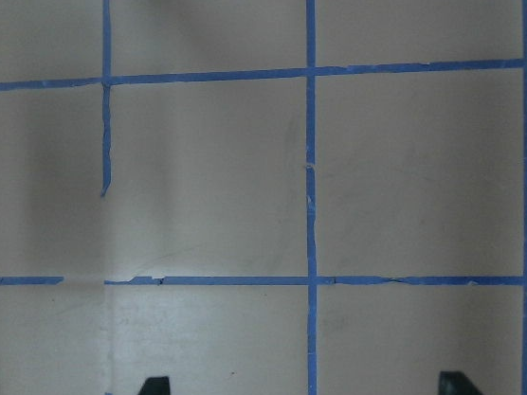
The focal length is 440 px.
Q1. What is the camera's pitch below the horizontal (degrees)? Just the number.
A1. 84

